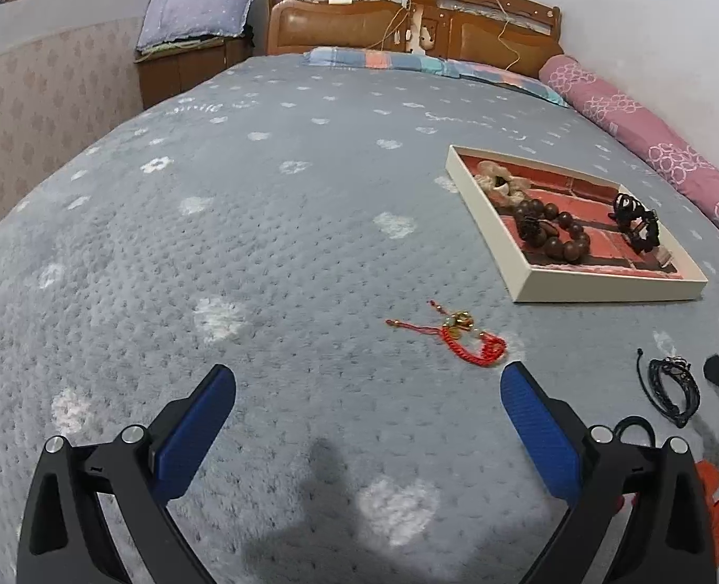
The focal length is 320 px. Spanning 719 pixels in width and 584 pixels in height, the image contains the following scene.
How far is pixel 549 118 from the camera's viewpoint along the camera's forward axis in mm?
848

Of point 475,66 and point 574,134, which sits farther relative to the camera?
point 475,66

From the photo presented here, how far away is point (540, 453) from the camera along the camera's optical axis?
76mm

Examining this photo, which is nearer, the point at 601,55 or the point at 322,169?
the point at 322,169

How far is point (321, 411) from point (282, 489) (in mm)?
49

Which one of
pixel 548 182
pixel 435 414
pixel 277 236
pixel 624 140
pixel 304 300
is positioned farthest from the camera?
pixel 624 140

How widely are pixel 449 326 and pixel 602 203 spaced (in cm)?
40.5

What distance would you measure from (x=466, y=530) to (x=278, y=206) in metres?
0.297

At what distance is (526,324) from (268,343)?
0.597 ft

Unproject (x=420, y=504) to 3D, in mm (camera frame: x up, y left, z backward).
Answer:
(-105, -29, -133)

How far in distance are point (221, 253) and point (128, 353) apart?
0.111m

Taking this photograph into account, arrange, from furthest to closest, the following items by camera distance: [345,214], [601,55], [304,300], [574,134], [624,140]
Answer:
[601,55], [624,140], [574,134], [345,214], [304,300]

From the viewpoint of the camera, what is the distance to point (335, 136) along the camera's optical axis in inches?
17.96

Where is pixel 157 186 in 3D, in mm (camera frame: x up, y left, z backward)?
(123, 244, -319)

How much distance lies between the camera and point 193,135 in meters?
0.447

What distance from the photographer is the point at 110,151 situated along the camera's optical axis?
42.4 centimetres

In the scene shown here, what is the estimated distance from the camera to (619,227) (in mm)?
342

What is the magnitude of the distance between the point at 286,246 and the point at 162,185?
20.5 centimetres

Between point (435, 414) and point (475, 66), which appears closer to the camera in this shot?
point (435, 414)

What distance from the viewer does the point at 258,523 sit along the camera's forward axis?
116mm

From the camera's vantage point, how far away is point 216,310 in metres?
0.204

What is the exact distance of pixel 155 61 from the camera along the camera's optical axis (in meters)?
1.177

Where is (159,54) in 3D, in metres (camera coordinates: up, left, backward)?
(1.260, 1.096, -1.136)
